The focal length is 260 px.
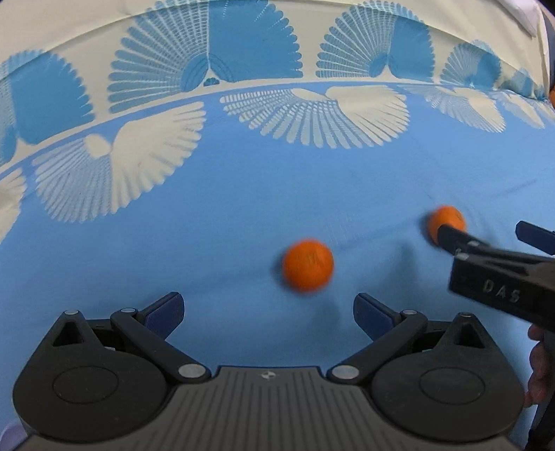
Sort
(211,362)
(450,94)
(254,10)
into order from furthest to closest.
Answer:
(450,94), (254,10), (211,362)

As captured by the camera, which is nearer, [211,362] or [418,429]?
[418,429]

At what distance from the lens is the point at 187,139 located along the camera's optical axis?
0.282 m

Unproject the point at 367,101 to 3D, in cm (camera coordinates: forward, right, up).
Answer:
(33.3, 13.1, 18.1)

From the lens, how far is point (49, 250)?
204 millimetres

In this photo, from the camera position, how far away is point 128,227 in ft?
0.717

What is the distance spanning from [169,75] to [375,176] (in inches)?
11.18

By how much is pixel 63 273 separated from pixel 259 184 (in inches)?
8.57

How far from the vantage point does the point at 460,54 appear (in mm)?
365

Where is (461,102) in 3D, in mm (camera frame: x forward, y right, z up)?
(360, 346, 232)

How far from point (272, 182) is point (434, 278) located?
16.9 cm

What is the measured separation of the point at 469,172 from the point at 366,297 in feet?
0.830

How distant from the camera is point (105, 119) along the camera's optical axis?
279 millimetres

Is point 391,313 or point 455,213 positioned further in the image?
point 455,213

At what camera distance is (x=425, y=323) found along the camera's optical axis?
0.269 feet

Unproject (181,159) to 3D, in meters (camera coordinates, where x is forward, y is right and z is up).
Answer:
(0.265, -0.105, 0.073)

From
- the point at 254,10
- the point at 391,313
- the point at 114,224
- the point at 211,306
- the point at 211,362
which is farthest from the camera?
the point at 254,10

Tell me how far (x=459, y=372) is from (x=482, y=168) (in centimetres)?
32.7

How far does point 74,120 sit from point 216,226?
0.273m

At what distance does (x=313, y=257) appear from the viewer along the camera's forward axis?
0.173 metres

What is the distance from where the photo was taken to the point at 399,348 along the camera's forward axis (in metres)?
0.068

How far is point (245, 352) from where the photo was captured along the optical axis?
15.9 centimetres

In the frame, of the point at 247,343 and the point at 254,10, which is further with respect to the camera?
the point at 254,10
